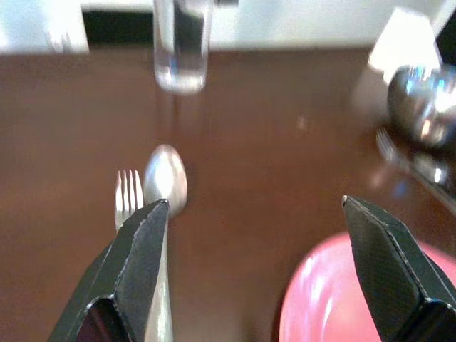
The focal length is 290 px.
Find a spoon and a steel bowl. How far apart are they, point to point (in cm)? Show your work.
Spoon: pixel (165, 178), depth ≈ 27.2 cm
Steel bowl: pixel (422, 92), depth ≈ 38.2 cm
Difference in the image plane ≈ 33.4 cm
Depth difference = 38.2 − 27.2 = 11.0 cm
Distance = √(difference in the image plane² + depth difference²) = √(33.4² + 11.0²) = 35.2 cm
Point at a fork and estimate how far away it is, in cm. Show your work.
Pixel: (129, 190)
Edges: (115, 199), (142, 200)
Size in the image = √((142 − 115)² + (200 − 199)²) = 27 px
True size ≈ 2.4 cm
Distance = focal length × true size ÷ size in the image = 290 × 2.4 ÷ 27 = 25.8 cm
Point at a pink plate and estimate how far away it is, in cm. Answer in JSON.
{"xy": [325, 309], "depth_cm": 22.2}
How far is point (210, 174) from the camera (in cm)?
31.4
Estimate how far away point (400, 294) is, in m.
0.070
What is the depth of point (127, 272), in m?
0.072
